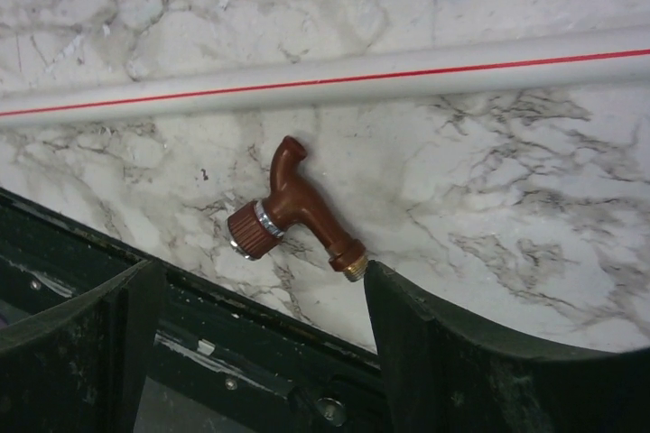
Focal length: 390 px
[request] Left/right offset of the white pipe with respect to the end effector? No need to be exact. Tell me briefly.
[reply] About 7 inches right.
[request] distance gripper fingertips→the copper-brown faucet? No need to be exact. Tell me briefly.
[reply] The gap is 5 inches.
[request] How far away along the pointing direction is the white pipe from the gripper fingertips? No need to be exact. Tell me briefly.
[reply] Around 4 inches to go.
